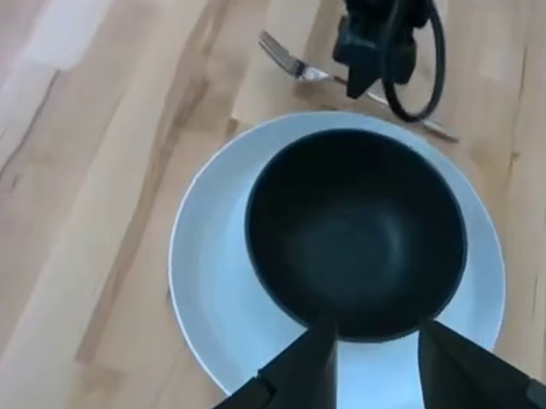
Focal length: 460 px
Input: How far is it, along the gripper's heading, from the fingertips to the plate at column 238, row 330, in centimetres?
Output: 19.8 centimetres in the pointing direction.
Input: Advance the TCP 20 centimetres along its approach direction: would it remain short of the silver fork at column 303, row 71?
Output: yes
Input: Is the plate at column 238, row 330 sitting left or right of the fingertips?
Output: Left for the plate at column 238, row 330.
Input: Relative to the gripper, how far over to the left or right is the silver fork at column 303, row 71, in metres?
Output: About 0.043 metres left.
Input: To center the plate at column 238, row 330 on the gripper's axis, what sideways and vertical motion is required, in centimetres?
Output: It's 8.3 centimetres left and 10.5 centimetres down in the gripper's frame.
